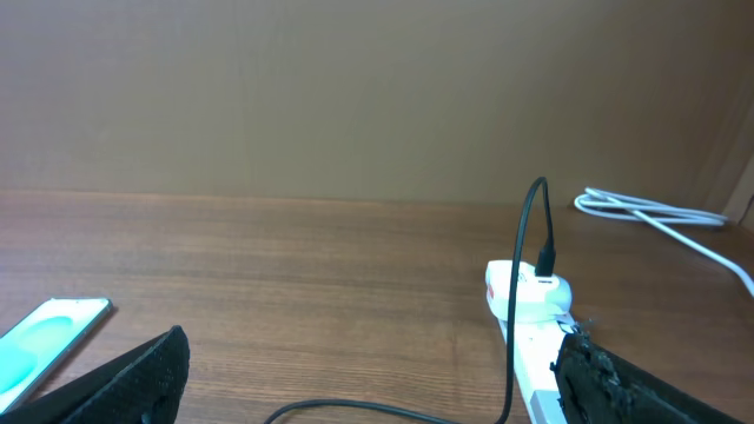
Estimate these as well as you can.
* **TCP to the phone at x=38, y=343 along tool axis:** 17.9 centimetres
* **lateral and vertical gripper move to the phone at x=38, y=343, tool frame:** 29.4 centimetres left, then 17.1 centimetres down
